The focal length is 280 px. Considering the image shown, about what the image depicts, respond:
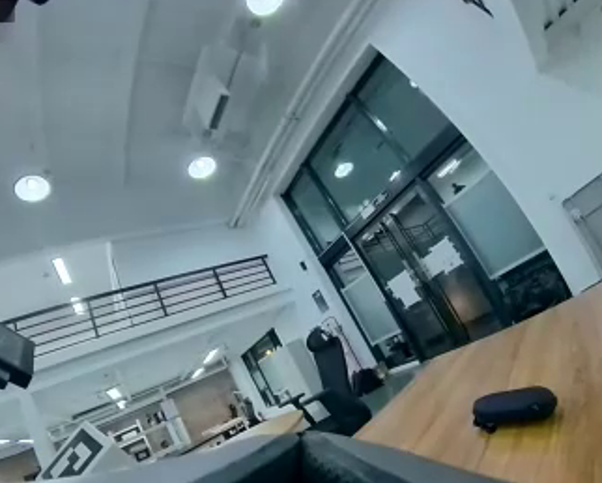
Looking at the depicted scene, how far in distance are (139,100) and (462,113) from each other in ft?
13.03

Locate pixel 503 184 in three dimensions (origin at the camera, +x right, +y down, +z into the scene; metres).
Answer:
(2.096, -0.666, 2.595)

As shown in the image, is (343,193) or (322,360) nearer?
(322,360)

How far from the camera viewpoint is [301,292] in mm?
5040

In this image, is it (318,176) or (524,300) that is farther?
(318,176)

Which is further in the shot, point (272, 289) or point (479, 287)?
point (272, 289)

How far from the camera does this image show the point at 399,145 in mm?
3796

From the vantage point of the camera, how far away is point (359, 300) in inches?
182.78

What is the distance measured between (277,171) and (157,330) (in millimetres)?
3243

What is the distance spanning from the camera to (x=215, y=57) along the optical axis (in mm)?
3410

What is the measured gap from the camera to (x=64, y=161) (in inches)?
127.84

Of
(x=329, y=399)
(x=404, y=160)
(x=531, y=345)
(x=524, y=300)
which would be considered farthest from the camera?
(x=404, y=160)

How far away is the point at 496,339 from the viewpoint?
805mm

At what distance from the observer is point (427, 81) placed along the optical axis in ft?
9.94

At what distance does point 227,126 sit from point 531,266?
15.192ft

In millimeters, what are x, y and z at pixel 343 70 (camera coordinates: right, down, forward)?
(576, -2443, 3798)

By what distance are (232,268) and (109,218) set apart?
228.7 centimetres

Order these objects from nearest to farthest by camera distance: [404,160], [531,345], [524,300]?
[531,345], [524,300], [404,160]

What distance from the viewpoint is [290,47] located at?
12.517ft

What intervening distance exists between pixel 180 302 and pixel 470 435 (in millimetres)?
4507

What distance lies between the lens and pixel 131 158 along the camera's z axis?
393.2cm

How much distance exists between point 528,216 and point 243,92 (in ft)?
13.16

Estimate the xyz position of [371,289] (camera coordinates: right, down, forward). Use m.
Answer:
(1.143, 0.757, 4.445)
